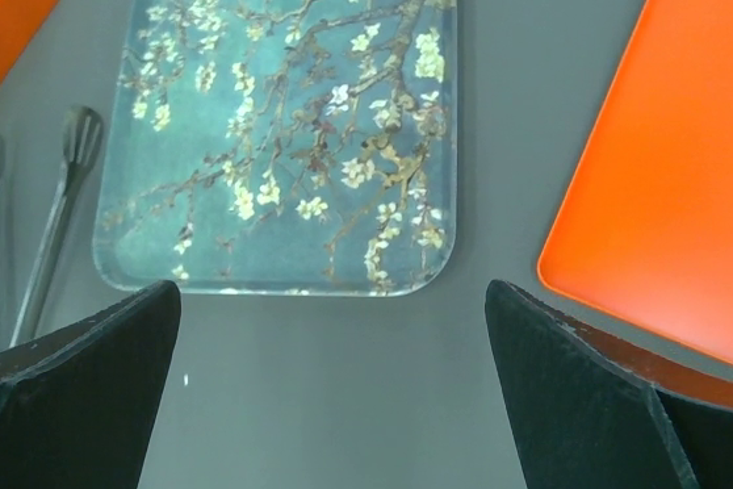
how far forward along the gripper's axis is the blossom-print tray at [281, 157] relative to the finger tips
22.6 cm

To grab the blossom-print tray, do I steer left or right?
Left

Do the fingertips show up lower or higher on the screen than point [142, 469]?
Higher

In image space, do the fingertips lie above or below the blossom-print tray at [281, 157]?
Below

